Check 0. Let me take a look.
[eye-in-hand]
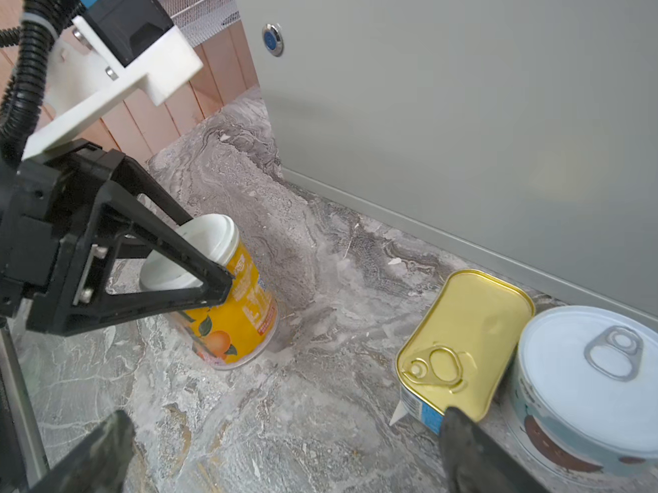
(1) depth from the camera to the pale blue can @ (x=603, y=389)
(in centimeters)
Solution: Approximately 19.7 centimeters
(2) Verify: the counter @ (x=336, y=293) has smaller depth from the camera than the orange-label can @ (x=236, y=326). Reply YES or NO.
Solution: NO
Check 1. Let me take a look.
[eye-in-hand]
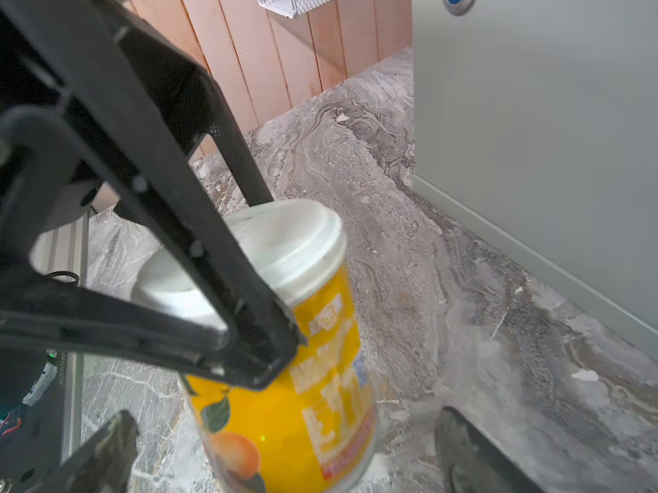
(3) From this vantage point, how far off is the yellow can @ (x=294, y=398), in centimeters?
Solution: Approximately 8.6 centimeters
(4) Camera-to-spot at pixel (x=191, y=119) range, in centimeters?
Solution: Approximately 12.3 centimeters
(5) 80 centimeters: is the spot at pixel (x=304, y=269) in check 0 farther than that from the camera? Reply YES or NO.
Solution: NO
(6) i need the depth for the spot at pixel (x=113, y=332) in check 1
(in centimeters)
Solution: Approximately 6.5 centimeters
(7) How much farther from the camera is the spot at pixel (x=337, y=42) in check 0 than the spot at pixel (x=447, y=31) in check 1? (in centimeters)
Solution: 3.7 centimeters
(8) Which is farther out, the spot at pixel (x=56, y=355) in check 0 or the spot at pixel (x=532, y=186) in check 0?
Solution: The spot at pixel (x=56, y=355) in check 0
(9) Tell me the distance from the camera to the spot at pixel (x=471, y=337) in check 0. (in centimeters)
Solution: Approximately 23.5 centimeters
